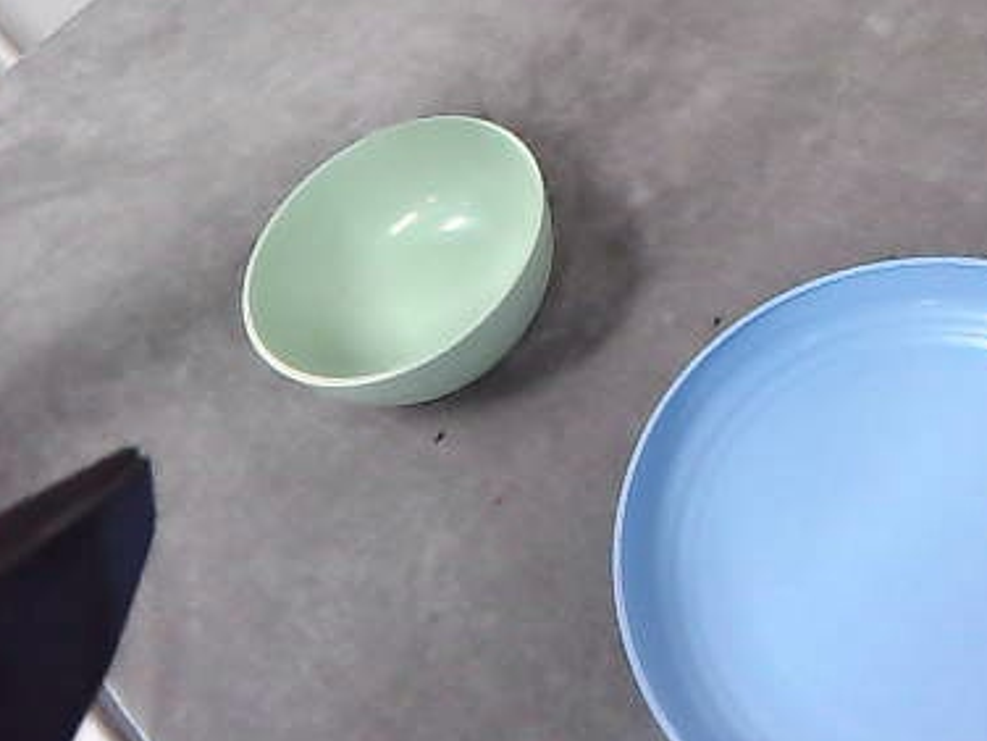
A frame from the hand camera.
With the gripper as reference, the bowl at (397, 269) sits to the left.
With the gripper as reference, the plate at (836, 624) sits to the right.
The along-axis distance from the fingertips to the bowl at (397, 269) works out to 40.2 cm.
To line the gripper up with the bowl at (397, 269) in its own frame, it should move 8.8 cm left and 16.0 cm down.
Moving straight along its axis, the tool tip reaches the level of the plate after 19.8 cm.
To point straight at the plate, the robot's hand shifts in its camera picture down.
